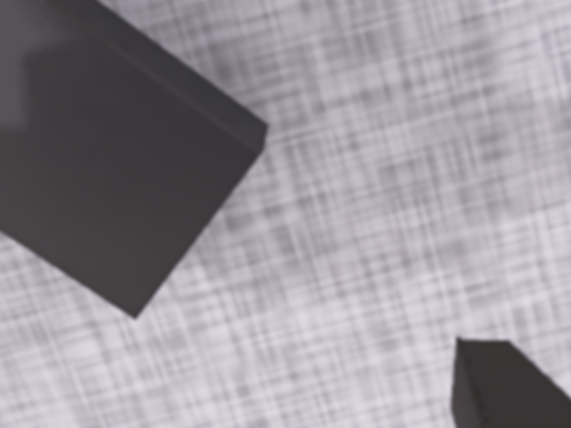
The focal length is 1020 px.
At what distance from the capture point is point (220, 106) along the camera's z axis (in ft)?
0.685

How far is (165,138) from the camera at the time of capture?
0.200 m

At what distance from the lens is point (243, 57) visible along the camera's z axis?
0.723 ft

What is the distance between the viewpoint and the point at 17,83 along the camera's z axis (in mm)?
198

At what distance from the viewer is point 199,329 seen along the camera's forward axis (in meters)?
0.240

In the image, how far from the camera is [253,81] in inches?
8.73

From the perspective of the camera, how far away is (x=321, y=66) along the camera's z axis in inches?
8.67

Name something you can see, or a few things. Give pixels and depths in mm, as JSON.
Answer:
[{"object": "box", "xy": [43, 112], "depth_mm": 199}]
